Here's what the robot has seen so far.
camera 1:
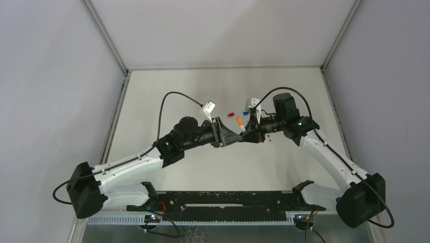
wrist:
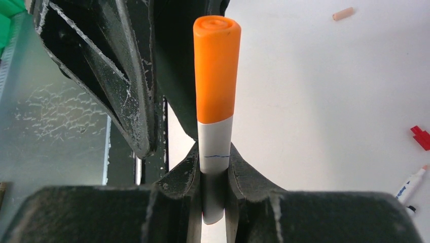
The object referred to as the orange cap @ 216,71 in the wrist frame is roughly 32 millimeters long.
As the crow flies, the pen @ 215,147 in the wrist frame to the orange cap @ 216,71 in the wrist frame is 34 millimeters.
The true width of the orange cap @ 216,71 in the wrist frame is 12 millimeters.
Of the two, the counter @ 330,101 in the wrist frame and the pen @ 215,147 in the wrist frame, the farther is the counter.
